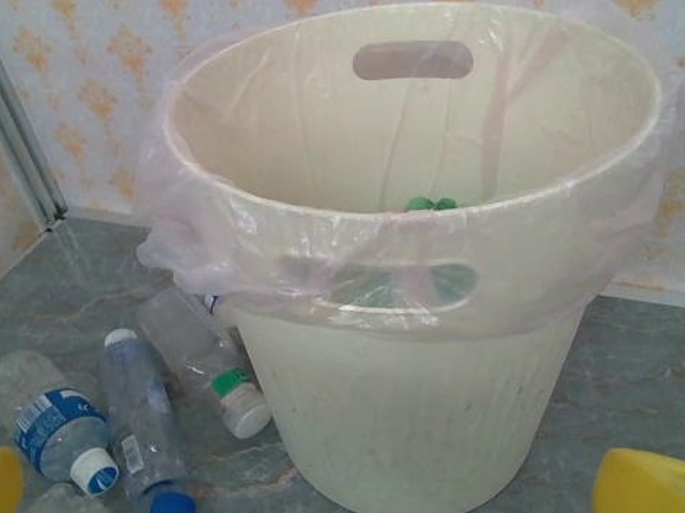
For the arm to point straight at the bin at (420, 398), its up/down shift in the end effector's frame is 12.6 cm down.
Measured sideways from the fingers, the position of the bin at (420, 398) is 6.0 cm right.
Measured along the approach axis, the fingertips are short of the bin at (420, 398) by 17.3 cm.
